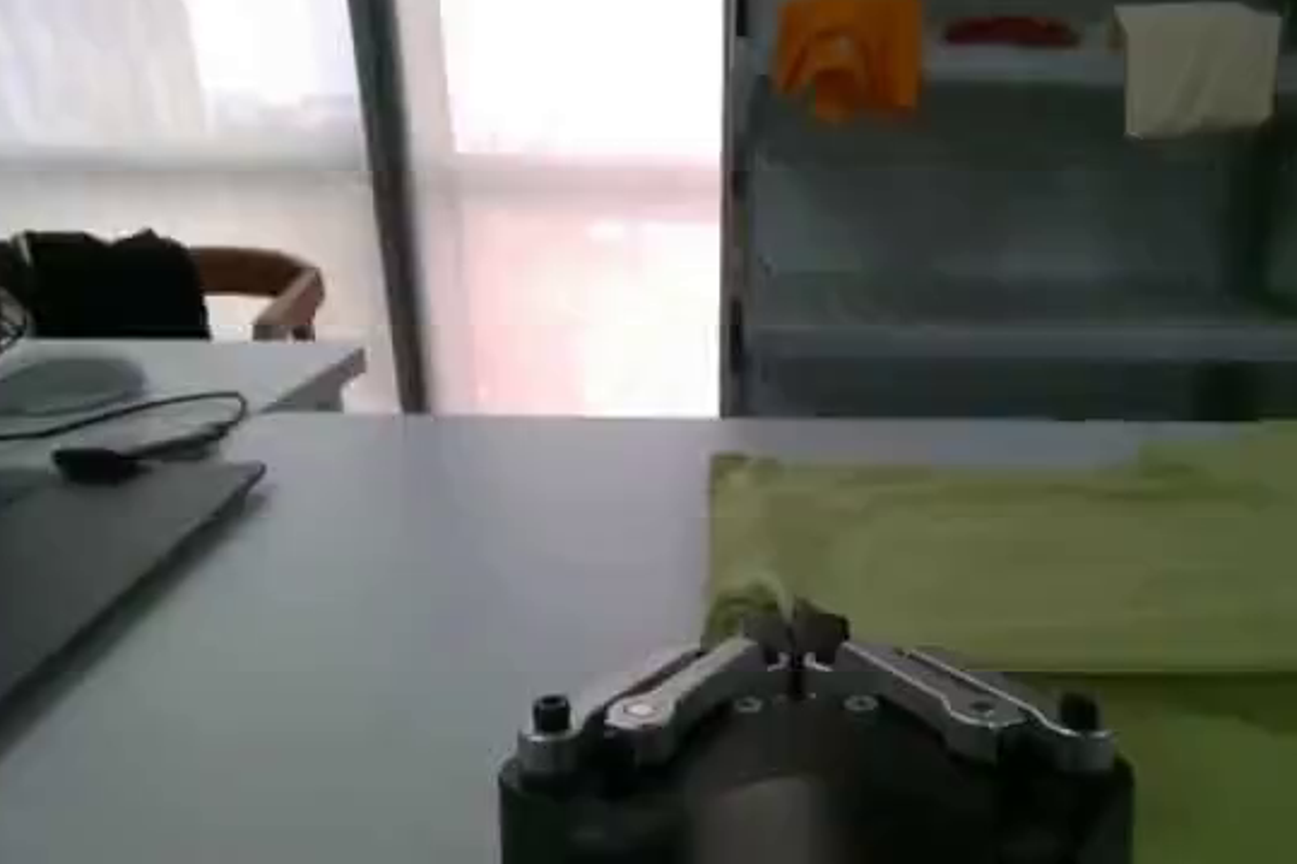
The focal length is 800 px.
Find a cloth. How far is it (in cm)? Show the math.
Position in the image: (848, 44)
Endpoints: (776, 55), (920, 55)
Apparent size = 920 - 776 = 144 px
True size ≈ 18.0 cm
Distance from the camera = focal length · true size / apparent size = 800 · 18.0 / 144 = 100.0 cm
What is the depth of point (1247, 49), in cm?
99.8
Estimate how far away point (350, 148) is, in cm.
160.6
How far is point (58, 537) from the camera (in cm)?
36.7
